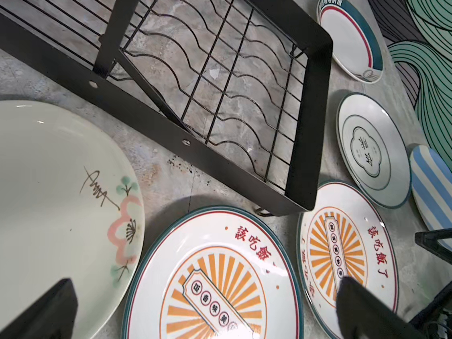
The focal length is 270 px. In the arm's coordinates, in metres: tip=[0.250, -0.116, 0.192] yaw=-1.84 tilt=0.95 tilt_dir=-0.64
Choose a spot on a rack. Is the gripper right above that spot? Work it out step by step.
Rack: pixel (213, 74)
Spot straight below the gripper: (115, 270)
Gap right in the image ≈ 0.105 m
Gap up in the image ≈ 0.223 m
Image right, in the arm's axes = (cos(yaw), sin(yaw)) = (cos(-1.84), sin(-1.84)) = (-0.266, -0.964)
Image up, in the arm's axes = (-sin(yaw), cos(yaw)) = (0.964, -0.266)
Move = gap right × image right + gap up × image up = 0.105 × (-0.266, -0.964) + 0.223 × (0.964, -0.266) = (0.187, -0.161) m
Target = tip + move = (0.250, -0.116) + (0.187, -0.161) = (0.437, -0.277) m
Distance to move = √(0.187² + (-0.161)²) = 0.247 m
Lined up (within 0.02 m)? 0.247 ≥ 0.02, so no
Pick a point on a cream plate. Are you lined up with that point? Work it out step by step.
Cream plate: pixel (213, 303)
Spot straight below the gripper: (115, 270)
Gap right in the image ≈ 0.105 m
Gap up in the image ≈ -0.033 m
Image right, in the arm's axes = (cos(yaw), sin(yaw)) = (cos(-1.84), sin(-1.84)) = (-0.266, -0.964)
Image up, in the arm's axes = (-sin(yaw), cos(yaw)) = (0.964, -0.266)
Move = gap right × image right + gap up × image up = 0.105 × (-0.266, -0.964) + (-0.033) × (0.964, -0.266) = (-0.060, -0.092) m
Target = tip + move = (0.250, -0.116) + (-0.060, -0.092) = (0.190, -0.208) m
Distance to move = √((-0.060)² + (-0.092)²) = 0.110 m
Lined up (within 0.02 m)? 0.110 ≥ 0.02, so no
